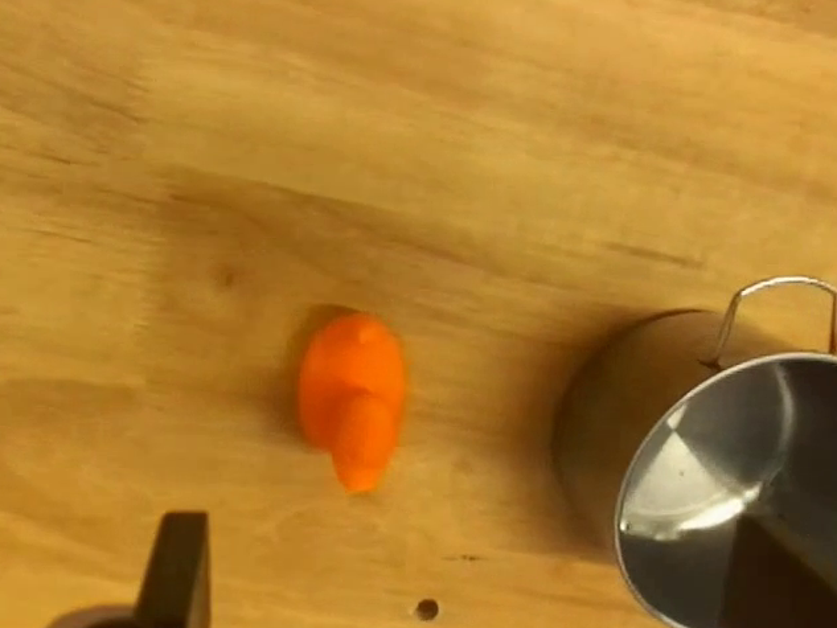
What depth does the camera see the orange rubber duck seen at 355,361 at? 320 mm
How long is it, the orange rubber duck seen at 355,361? 59 mm
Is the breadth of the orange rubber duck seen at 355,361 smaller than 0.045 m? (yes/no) yes
